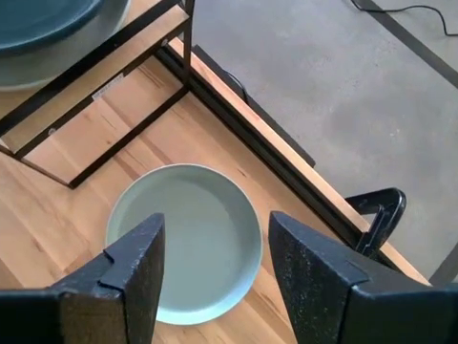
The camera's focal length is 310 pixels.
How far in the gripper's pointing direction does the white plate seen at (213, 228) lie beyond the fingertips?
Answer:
around 9.7 inches
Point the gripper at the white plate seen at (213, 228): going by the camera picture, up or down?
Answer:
down
